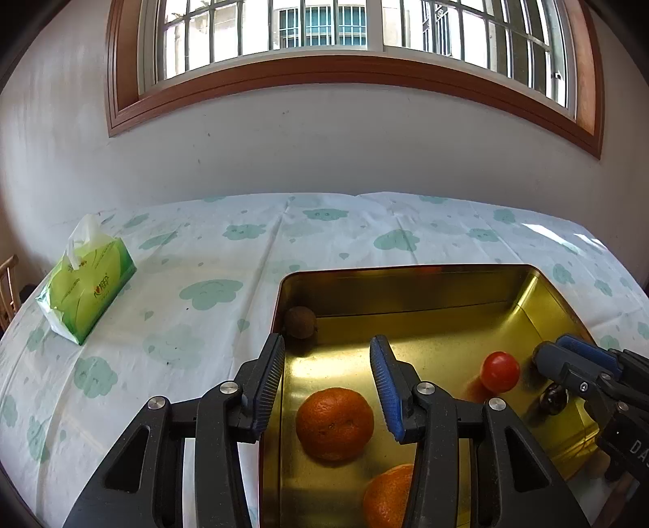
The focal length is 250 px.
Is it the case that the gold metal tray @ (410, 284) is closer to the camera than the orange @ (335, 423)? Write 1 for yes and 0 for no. 0
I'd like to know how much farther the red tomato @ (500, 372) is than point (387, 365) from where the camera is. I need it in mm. by 34 millimeters
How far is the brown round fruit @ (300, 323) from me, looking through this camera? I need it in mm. Its depth is about 173 millimeters.
